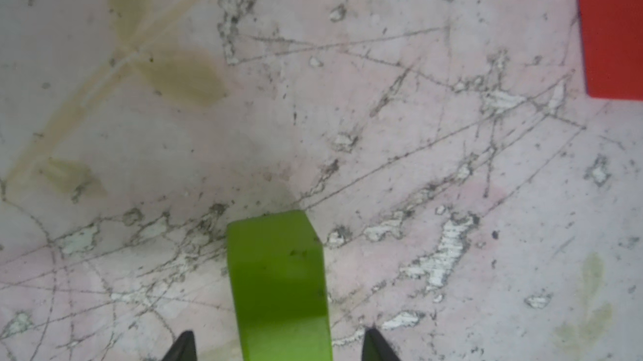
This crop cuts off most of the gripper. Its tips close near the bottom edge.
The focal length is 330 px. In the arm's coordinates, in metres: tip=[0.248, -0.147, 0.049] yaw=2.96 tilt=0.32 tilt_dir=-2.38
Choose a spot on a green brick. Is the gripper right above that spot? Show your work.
Green brick: pixel (275, 248)
Where the gripper would land: (275, 329)
Error right in the picture ≈ 0.001 m
Error up in the picture ≈ 0.025 m
Picture right, in the arm's axes = (cos(yaw), sin(yaw)) = (cos(2.96), sin(2.96)) = (-0.984, 0.181)
Picture up, in the arm's axes = (-sin(yaw), cos(yaw)) = (-0.181, -0.984)
Move = error right × picture right + error up × picture up = 0.001 × (-0.984, 0.181) + 0.025 × (-0.181, -0.984) = (-0.006, -0.024) m
Target = tip + move = (0.248, -0.147) + (-0.006, -0.024) = (0.242, -0.171) m
Distance to move = √((-0.006)² + (-0.024)²) = 0.025 m
Lined up (within 0.02 m)? 0.025 ≥ 0.02, so no
